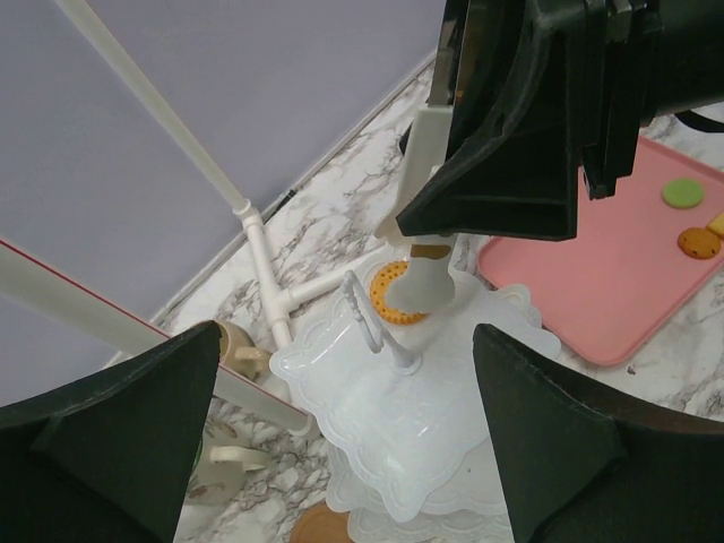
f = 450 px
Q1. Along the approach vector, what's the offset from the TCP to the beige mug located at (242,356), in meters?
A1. 0.201 m

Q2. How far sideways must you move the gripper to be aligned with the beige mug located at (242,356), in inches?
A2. left 5.8 in

